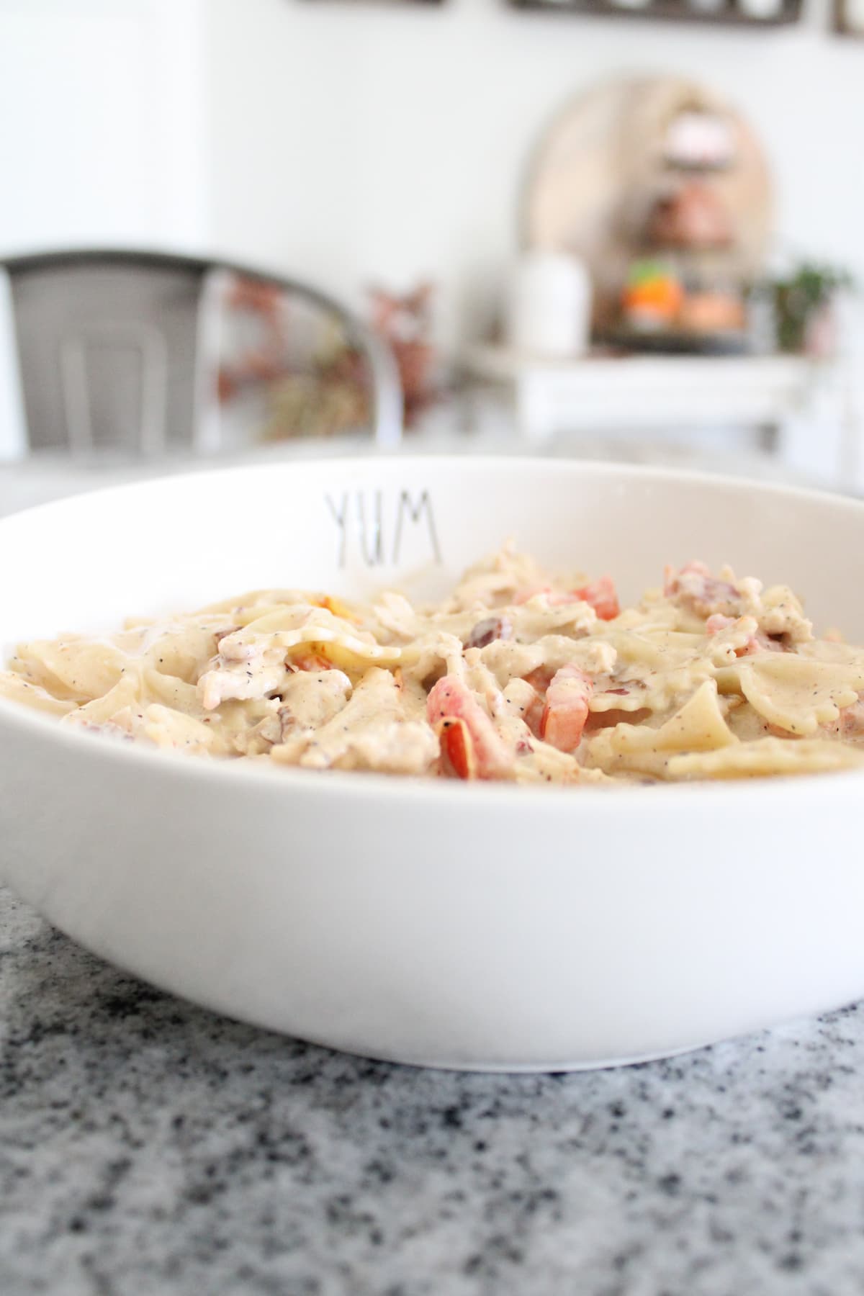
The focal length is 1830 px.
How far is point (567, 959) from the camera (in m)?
0.37
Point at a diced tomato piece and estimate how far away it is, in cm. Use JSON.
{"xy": [465, 731], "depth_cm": 39.9}
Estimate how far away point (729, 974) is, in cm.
37.6
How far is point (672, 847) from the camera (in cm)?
37.0
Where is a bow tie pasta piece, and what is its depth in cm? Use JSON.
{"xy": [664, 738], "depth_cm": 40.7}
